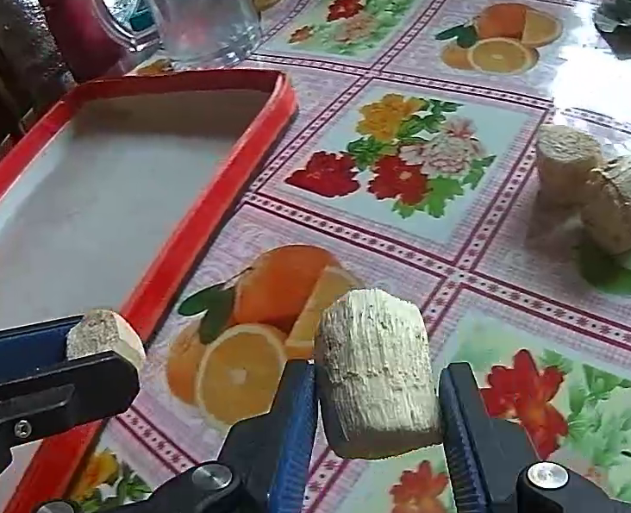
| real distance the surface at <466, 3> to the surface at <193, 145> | 22 cm |
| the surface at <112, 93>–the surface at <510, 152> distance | 29 cm |
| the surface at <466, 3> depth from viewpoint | 35 cm |
